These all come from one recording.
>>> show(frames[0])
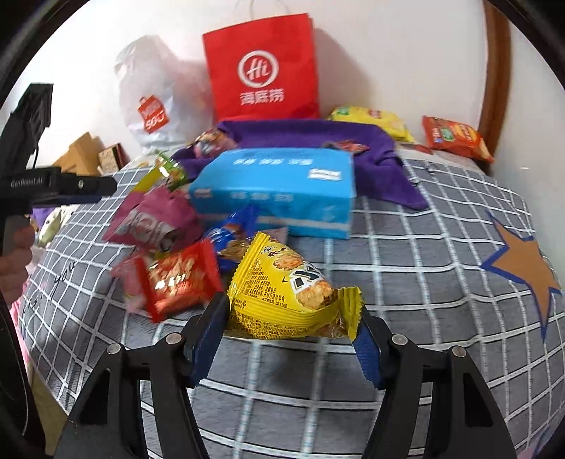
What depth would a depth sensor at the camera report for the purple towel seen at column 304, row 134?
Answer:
39.8 centimetres
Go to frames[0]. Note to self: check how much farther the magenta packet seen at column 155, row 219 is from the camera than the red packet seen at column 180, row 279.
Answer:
2.3 centimetres
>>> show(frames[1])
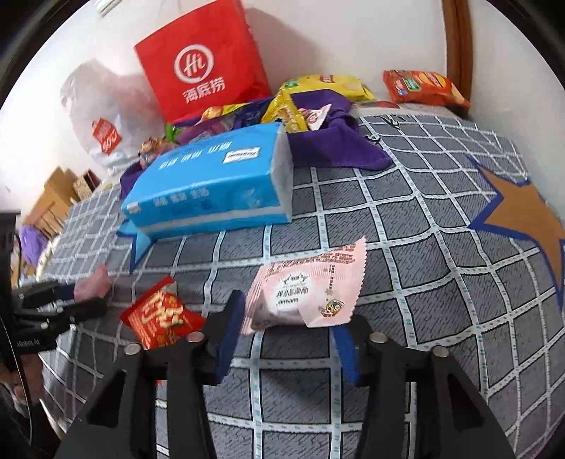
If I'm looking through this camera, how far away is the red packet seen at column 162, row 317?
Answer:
11.5 centimetres
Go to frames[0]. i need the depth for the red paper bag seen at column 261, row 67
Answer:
33.2 centimetres
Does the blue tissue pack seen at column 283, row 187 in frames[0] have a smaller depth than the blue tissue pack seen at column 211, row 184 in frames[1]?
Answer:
no
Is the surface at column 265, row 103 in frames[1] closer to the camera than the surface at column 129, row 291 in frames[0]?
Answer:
no
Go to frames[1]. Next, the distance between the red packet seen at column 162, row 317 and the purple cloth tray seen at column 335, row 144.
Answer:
20.5 centimetres
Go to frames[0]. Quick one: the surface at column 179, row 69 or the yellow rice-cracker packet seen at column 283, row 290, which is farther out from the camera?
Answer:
the surface at column 179, row 69
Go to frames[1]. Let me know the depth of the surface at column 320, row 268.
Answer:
10.3 centimetres
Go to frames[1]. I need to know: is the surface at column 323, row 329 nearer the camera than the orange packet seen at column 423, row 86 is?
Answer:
yes
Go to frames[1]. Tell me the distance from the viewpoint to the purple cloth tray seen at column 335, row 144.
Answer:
19.4 centimetres
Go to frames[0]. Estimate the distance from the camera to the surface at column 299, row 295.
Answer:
8.8 centimetres
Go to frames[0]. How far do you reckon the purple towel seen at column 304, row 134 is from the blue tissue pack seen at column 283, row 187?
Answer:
28.2 centimetres
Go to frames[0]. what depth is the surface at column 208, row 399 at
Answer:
11.1 centimetres
